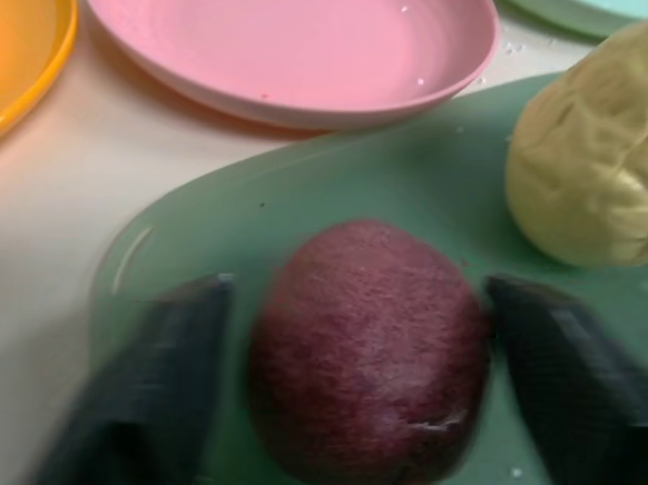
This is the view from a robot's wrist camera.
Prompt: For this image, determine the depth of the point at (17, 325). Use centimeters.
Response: 12.3

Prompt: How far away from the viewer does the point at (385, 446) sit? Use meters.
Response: 0.075

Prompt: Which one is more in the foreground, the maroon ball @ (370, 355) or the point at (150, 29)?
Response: maroon ball @ (370, 355)

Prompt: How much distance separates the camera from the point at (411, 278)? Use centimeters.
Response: 9.1

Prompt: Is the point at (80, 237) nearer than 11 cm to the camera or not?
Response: nope

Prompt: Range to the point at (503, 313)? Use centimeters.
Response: 9.1

